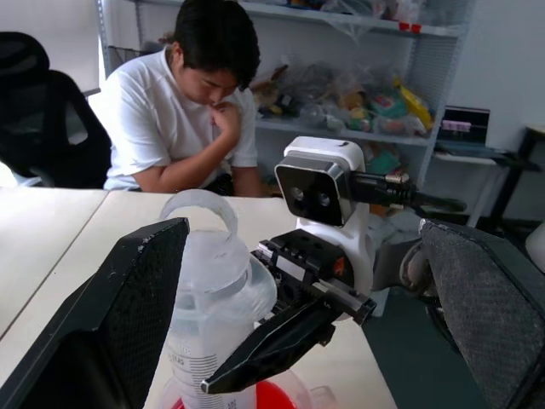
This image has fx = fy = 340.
### In this picture, how far from the camera is the person at (192, 111) (cm)? Use a full sentence.
The camera sees the person at (192, 111) at a depth of 91.4 cm.

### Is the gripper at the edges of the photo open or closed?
The gripper is open, with its two black jaws spread apart.

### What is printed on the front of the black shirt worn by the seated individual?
The shirt is white rather than black, and no print is visible on it.

### Check: the surface at (267, 325) nearer than 9 cm to camera?
no

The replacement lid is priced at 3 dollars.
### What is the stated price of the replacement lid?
3 dollars

### Need depth of the surface at (278, 258) from the camera. Answer in cm. Use a full sentence.
Measured from the camera, the surface at (278, 258) is 20.2 cm away.

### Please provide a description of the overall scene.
The view shows a light-coloured table with a translucent plastic container on it, beside a second robotic arm that has a camera and a black gripper. A dark-haired individual in a white shirt sits behind the table, looking down with a hand near the face. Shelves filled with assorted bagged items, a black office chair and a laptop are visible in the background.

### The surface at (478, 237) closer than the surface at (6, 137)?
yes

